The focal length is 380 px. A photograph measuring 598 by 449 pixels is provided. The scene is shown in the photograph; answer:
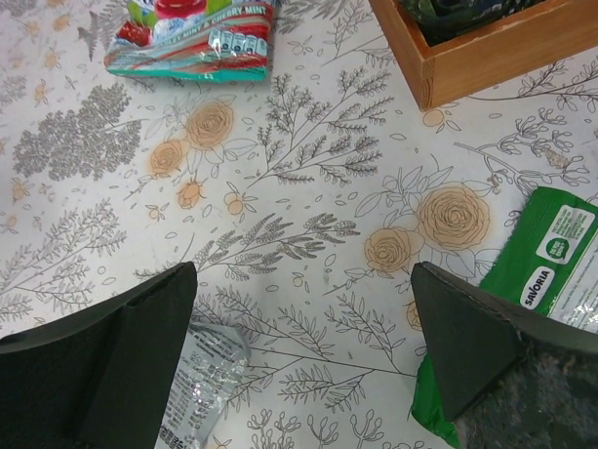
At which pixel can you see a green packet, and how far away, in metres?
[561,269], 0.176 metres

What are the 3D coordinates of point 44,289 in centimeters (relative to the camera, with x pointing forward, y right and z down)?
(28.5, -18.9, 4.8)

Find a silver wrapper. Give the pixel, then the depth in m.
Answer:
(200, 377), 0.214 m

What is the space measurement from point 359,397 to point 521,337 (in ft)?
0.482

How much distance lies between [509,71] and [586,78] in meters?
0.043

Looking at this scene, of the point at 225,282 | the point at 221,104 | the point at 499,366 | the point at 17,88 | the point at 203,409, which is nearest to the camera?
the point at 499,366

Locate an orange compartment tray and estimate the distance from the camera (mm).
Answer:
(498, 40), 193 mm

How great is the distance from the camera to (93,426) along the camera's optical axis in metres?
0.079

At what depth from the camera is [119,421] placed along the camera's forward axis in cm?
9.0

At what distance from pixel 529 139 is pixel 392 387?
0.524 feet

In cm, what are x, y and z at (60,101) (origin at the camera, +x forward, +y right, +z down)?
(33.9, -21.1, -10.9)

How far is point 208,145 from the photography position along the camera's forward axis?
0.279 m

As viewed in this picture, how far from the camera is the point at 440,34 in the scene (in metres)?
0.197

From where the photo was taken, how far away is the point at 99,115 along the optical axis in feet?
1.050

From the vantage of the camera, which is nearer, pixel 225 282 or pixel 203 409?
pixel 203 409

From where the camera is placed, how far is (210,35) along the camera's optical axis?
0.266m

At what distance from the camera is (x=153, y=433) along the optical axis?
0.360 feet

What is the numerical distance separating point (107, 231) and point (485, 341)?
10.59 inches

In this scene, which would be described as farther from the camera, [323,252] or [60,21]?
[60,21]

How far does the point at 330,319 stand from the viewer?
22.0 centimetres
